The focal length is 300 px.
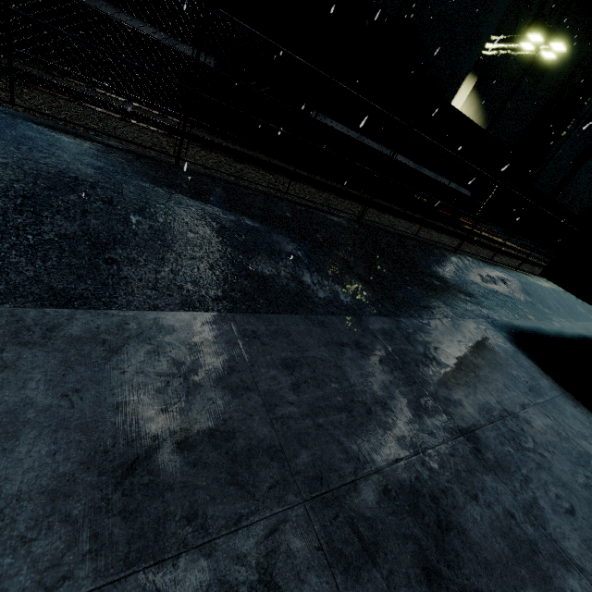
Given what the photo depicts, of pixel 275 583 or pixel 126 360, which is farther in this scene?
pixel 126 360

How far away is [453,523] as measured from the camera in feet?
4.84

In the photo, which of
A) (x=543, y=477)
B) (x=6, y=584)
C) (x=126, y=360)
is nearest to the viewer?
(x=6, y=584)

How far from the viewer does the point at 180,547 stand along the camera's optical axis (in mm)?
998

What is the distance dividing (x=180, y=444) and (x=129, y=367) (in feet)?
1.56

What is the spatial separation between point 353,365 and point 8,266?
9.01 feet

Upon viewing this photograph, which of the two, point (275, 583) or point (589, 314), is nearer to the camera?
point (275, 583)

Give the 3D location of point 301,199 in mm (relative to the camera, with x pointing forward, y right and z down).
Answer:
(6441, 111, -2104)

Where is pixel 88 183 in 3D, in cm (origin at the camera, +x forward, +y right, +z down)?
(322, -226, -122)

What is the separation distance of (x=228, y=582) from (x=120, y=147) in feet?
18.1

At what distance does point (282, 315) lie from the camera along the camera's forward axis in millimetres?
2357

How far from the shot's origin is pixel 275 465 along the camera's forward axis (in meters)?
1.35

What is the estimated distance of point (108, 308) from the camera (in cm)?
234

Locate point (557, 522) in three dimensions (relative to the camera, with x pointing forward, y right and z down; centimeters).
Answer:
(175, 154, 134)

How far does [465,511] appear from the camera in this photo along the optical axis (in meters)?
1.55

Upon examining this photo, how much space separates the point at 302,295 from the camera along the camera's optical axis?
3.73 metres

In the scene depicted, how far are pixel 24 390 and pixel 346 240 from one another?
5169mm

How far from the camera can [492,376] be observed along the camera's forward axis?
9.69ft

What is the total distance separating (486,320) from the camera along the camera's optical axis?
4.36 m

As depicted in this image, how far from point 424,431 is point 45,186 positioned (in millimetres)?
3890

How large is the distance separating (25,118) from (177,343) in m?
4.65

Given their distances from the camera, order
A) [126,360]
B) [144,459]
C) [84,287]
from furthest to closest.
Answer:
[84,287]
[126,360]
[144,459]
